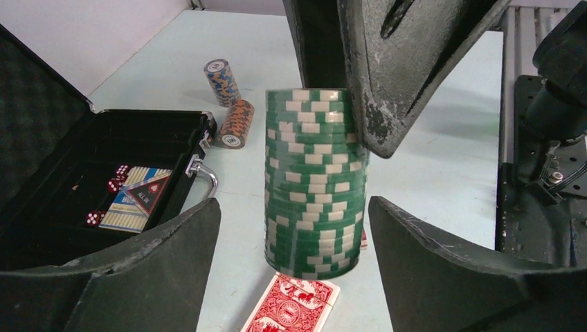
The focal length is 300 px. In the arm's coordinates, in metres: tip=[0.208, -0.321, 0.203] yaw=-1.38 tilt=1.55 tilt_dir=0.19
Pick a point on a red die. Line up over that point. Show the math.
Red die: pixel (96, 214)
Where the gripper would land: (290, 202)
Offset right in the picture ≈ -0.274 m
Offset up in the picture ≈ 0.105 m, ignoring height (the point only appears below the landing spot because of the viewpoint)
Picture right, in the arm's axes = (cos(yaw), sin(yaw)) = (cos(-1.38), sin(-1.38)) = (0.190, -0.982)
Picture up, in the arm's axes = (-sin(yaw), cos(yaw)) = (0.982, 0.190)
Move = offset right · picture right + offset up · picture up = -0.274 · (0.190, -0.982) + 0.105 · (0.982, 0.190) = (0.051, 0.289) m
Target = tip + move = (0.208, -0.321) + (0.051, 0.289) = (0.259, -0.032) m
Distance to move = √(0.051² + 0.289²) = 0.293 m
Lined up to begin with (within 0.02 m)? 0.293 ≥ 0.02, so no
